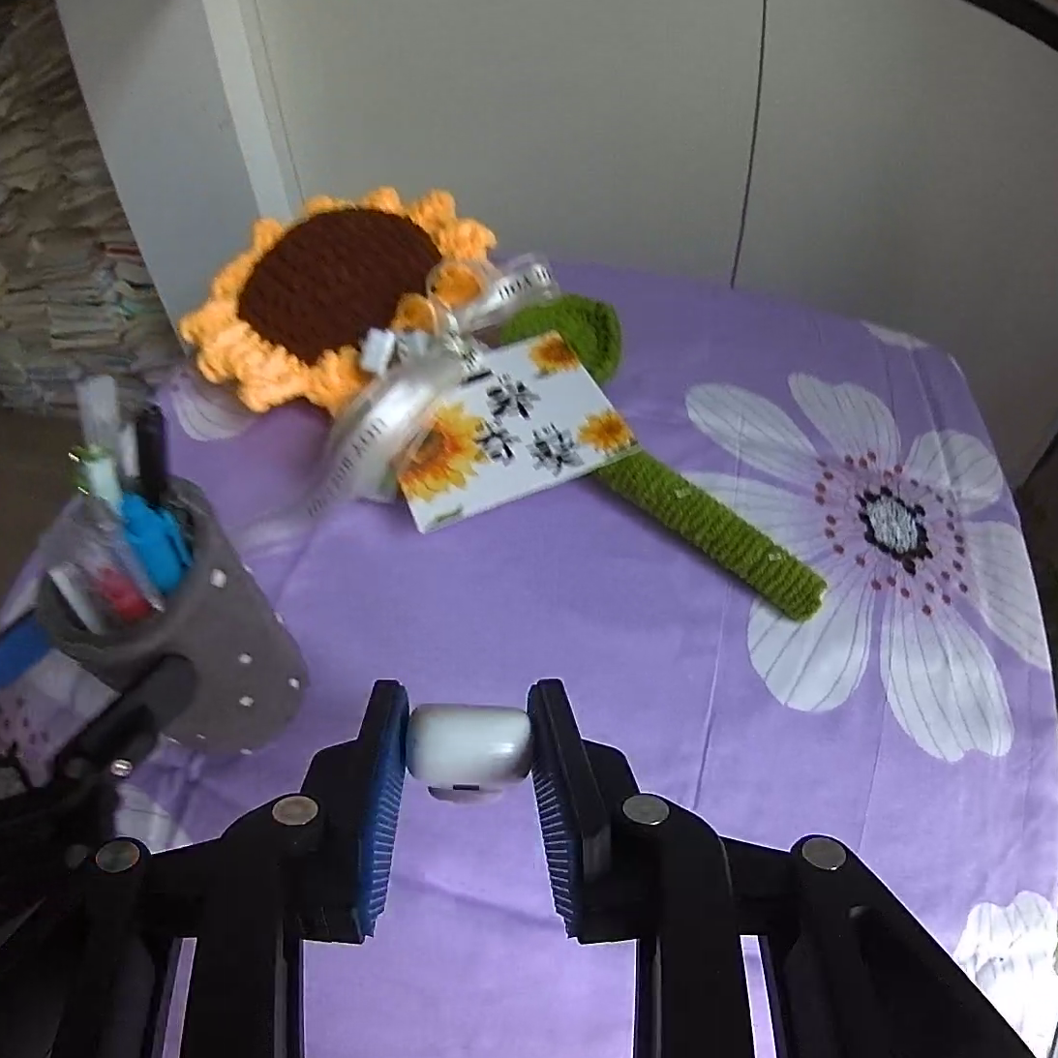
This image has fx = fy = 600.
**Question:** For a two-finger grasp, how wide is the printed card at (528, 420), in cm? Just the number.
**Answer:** 10.2

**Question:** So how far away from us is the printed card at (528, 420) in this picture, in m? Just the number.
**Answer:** 0.280

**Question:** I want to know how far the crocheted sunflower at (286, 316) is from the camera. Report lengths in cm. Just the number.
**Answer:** 31.7

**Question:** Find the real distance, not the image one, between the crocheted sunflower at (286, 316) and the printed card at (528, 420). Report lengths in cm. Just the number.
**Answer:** 15.7

